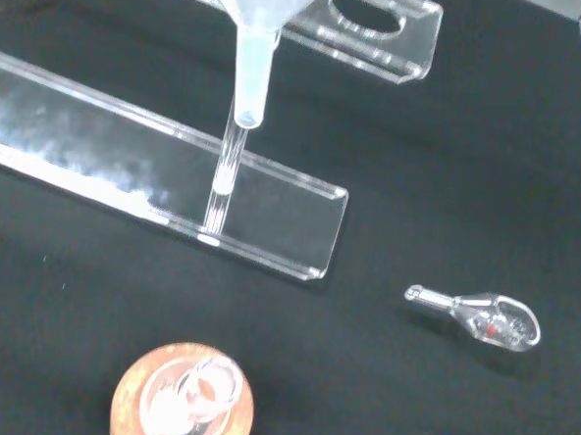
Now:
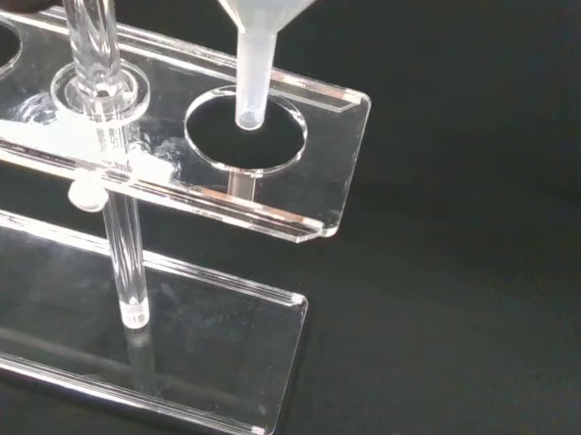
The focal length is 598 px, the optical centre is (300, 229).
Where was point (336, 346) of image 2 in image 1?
[368, 228]
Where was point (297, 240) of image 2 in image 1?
[398, 80]
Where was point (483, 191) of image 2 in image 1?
[479, 140]
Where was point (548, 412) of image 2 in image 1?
[522, 290]
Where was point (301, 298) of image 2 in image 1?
[343, 192]
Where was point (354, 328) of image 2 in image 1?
[382, 218]
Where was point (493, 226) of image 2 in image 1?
[486, 165]
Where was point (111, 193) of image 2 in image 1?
hidden
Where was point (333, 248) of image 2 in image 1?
[365, 163]
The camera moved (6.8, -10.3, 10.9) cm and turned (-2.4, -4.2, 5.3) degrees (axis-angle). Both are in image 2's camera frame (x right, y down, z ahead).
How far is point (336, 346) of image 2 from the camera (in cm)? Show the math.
Match in image 1: (368, 228)
Lens distortion: small
With the camera's turn undone = (368, 228) rotated by (2.4, 4.2, -5.3) degrees = (411, 194)
Parallax in y = 194 − 346 = -152 px
Pixels from centre = 194 − 229 = -35 px
Depth = (focal length × move down − pixels from centre × move ahead) ÷ parallax = (598 × (-10.3) − (-35) × 10.9) ÷ (-152) = (-6159.4 − (-381.5)) ÷ (-152) = -5777.9 ÷ (-152) = 38.0 cm
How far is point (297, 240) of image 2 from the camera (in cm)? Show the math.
Match in image 1: (398, 80)
Lens distortion: small
With the camera's turn undone = (398, 80) rotated by (2.4, 4.2, -5.3) degrees = (429, 40)
Parallax in y = 40 − 240 = -200 px
Pixels from centre = 40 − 229 = -189 px
Depth = (focal length × move down − pixels from centre × move ahead) ÷ parallax = (598 × (-10.3) − (-189) × 10.9) ÷ (-200) = (-6159.4 − (-2060.1)) ÷ (-200) = -4099.3 ÷ (-200) = 20.5 cm
